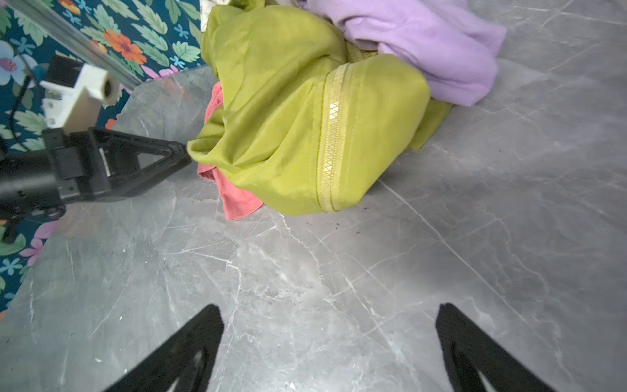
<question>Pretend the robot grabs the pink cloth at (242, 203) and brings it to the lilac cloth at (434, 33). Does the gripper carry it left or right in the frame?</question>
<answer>right</answer>
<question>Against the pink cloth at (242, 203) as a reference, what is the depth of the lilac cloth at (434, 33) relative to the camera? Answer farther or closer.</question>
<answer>closer</answer>
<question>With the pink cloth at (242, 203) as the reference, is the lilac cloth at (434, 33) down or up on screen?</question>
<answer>up</answer>
